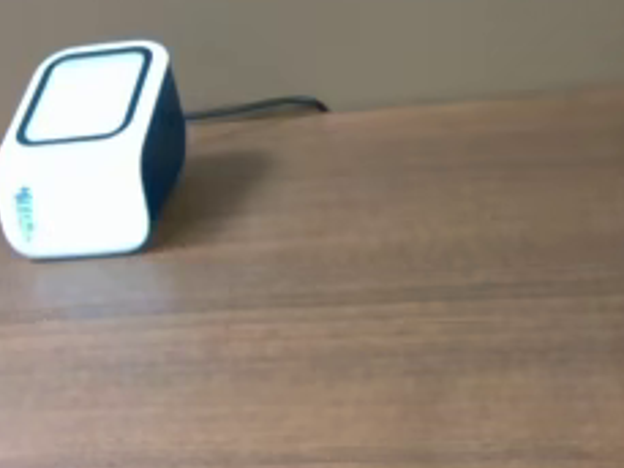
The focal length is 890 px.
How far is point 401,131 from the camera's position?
59.3 cm

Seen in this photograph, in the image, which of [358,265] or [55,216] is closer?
[358,265]

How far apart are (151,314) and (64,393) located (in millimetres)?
62

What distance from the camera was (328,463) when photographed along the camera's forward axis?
35.5cm

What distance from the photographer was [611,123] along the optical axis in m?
0.550

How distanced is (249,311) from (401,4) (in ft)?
0.848

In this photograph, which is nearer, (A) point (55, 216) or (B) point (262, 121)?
(A) point (55, 216)

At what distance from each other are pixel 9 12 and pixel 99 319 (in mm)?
289

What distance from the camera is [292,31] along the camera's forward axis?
618 millimetres

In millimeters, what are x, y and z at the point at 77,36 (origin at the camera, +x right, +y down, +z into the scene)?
(-169, -144, 648)

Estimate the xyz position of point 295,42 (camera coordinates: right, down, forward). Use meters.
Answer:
(-0.011, -0.137, 0.622)

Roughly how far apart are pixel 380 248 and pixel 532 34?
217 millimetres

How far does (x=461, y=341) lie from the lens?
0.400 m

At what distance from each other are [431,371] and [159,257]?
0.193 metres

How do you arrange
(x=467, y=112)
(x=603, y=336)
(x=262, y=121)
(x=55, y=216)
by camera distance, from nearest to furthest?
(x=603, y=336) < (x=55, y=216) < (x=467, y=112) < (x=262, y=121)

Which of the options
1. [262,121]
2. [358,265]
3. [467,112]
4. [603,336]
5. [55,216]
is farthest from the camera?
[262,121]

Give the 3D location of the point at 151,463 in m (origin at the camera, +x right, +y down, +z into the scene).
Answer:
(-0.064, 0.092, 0.376)

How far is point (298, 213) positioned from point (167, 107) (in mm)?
106

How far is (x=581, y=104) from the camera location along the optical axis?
1.907 ft

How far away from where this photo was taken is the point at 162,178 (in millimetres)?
540

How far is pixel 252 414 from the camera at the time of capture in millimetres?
389

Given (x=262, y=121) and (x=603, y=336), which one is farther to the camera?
(x=262, y=121)

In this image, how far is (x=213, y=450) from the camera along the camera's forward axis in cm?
37.4
